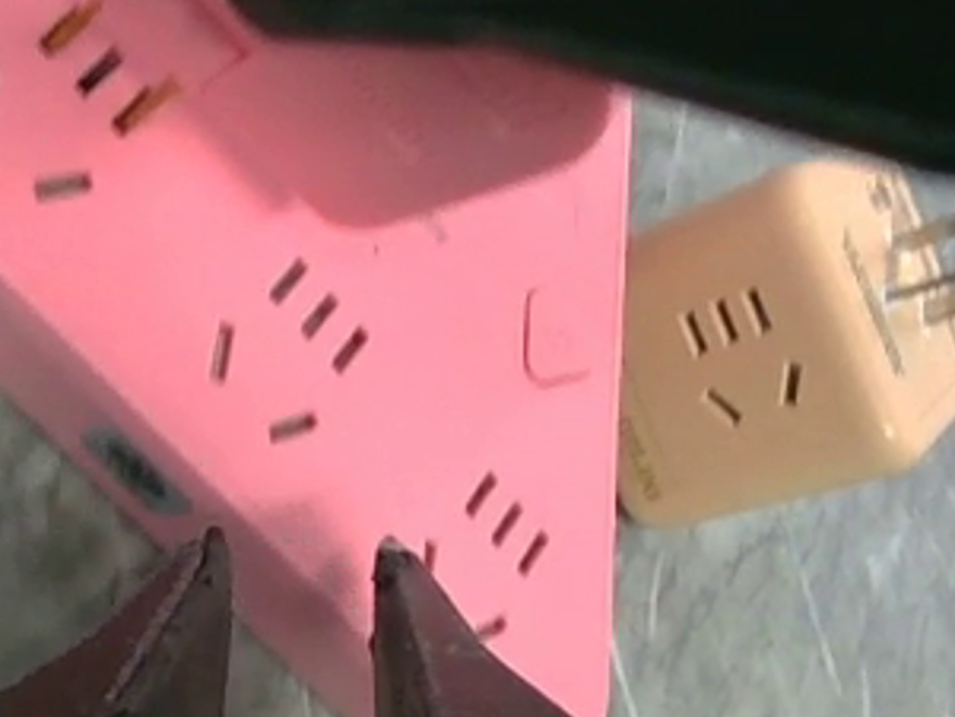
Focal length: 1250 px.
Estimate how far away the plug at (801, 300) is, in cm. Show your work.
Actual size ≈ 5.6 cm
Edge pixels: (772, 175), (846, 486)
Size in the image = √((846 - 772)² + (486 - 175)²) = 320 px
Depth = focal length · actual size / size in the image = 1250 · 5.6 / 320 = 21.9 cm
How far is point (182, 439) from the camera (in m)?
0.154
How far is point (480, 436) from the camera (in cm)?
18.3
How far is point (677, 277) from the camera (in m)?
0.224
